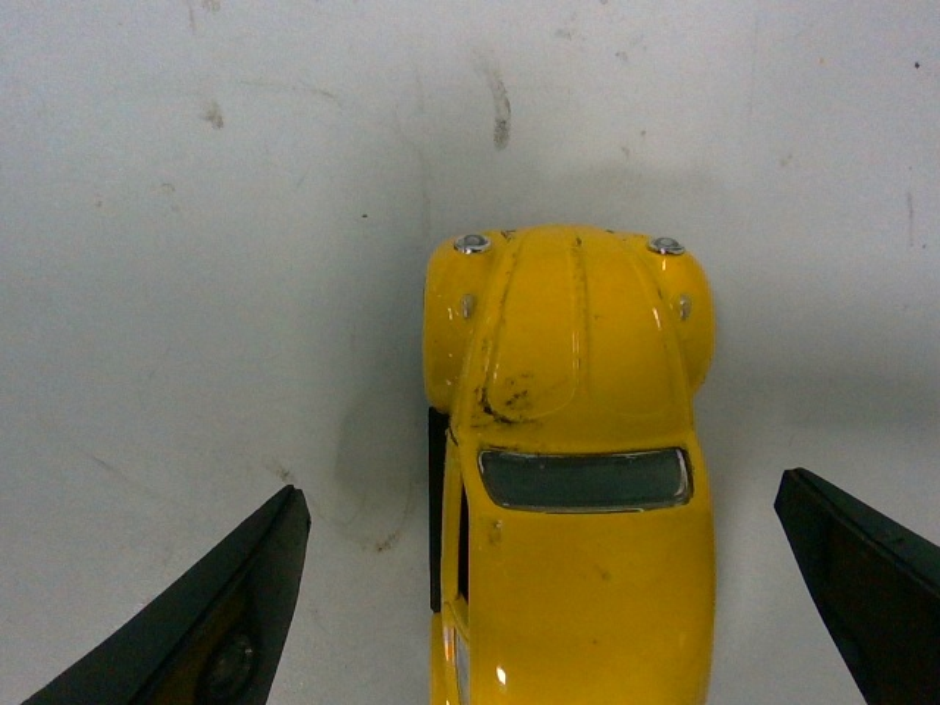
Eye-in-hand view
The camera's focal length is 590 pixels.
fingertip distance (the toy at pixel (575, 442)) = 21 mm
